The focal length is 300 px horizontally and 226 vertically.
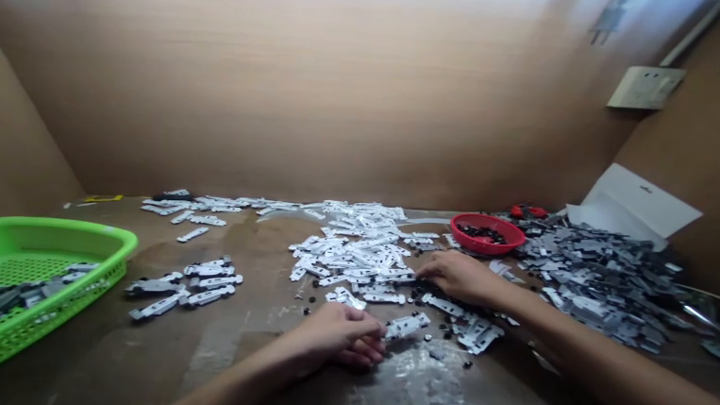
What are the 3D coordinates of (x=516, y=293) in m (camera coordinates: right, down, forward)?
(0.192, 0.149, 0.360)

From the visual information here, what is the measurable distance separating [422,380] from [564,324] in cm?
17.4

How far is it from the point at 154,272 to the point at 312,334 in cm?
32.4

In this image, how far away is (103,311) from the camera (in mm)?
394

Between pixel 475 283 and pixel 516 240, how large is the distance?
25.9 cm

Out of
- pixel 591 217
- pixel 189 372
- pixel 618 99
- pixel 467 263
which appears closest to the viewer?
pixel 189 372

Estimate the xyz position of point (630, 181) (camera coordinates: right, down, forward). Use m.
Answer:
(0.572, -0.059, 0.622)

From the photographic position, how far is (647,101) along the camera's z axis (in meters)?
0.553

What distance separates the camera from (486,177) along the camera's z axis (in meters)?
0.685

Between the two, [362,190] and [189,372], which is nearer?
[189,372]

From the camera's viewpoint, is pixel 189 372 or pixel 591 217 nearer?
pixel 189 372

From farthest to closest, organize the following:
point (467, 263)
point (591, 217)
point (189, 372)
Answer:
1. point (591, 217)
2. point (467, 263)
3. point (189, 372)

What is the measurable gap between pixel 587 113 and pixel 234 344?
31.54 inches

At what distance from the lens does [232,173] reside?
2.258 feet

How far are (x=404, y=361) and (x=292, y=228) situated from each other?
37.2 centimetres

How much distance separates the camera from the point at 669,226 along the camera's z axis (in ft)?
1.759

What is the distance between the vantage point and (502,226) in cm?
64.7

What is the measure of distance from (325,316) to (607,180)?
2.420ft

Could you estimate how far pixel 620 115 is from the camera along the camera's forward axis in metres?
0.598

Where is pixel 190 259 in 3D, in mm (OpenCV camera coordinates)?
(-285, 128, 499)

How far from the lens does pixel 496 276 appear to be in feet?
1.252

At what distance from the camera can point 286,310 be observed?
40.9 cm
